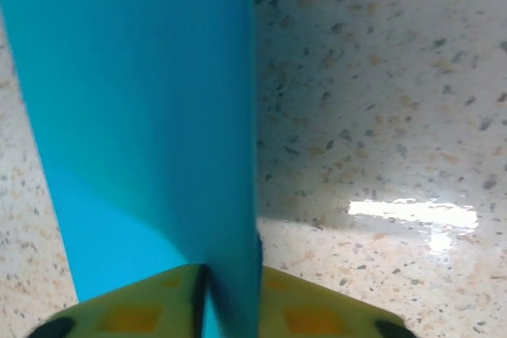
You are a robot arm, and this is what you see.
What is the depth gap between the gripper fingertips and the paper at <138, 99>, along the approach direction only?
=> ~0.03 m
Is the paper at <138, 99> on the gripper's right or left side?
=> left
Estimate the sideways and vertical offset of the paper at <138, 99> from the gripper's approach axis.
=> left 0.02 m, then up 0.04 m
